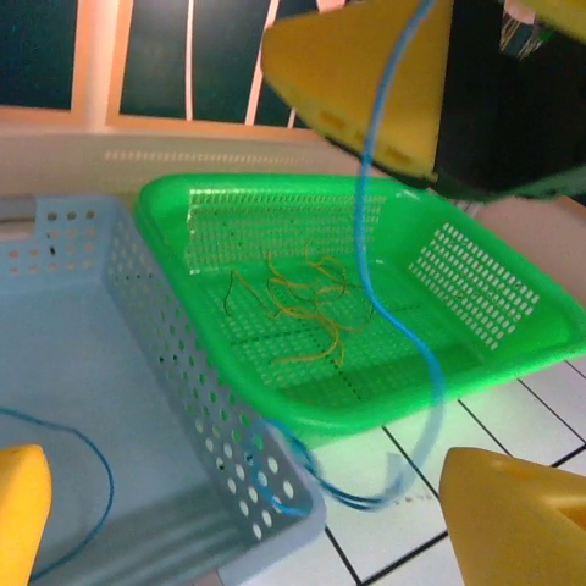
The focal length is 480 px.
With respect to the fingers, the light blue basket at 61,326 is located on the left.
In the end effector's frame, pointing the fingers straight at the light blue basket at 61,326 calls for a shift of 13.9 centimetres to the left and 11.6 centimetres down.
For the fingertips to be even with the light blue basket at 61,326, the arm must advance 25.6 centimetres.
